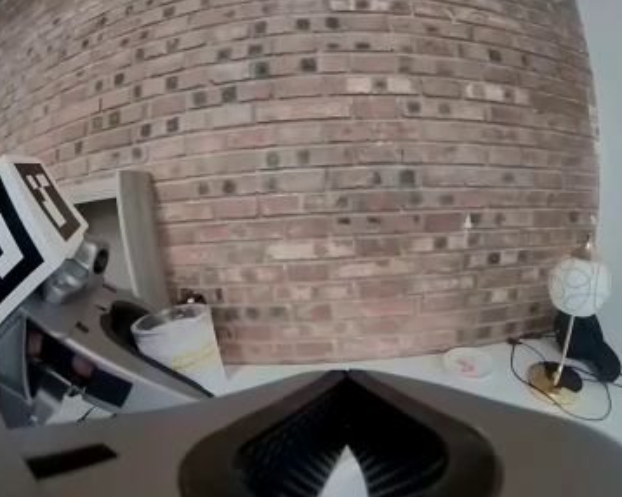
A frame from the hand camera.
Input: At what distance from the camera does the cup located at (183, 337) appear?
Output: About 153 millimetres from the camera.
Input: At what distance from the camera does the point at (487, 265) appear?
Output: 636 millimetres, roughly.
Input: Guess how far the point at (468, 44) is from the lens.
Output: Close to 515 millimetres.
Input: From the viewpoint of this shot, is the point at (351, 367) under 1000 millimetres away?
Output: yep
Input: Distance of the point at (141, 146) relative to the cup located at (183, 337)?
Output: About 710 millimetres, straight-line.
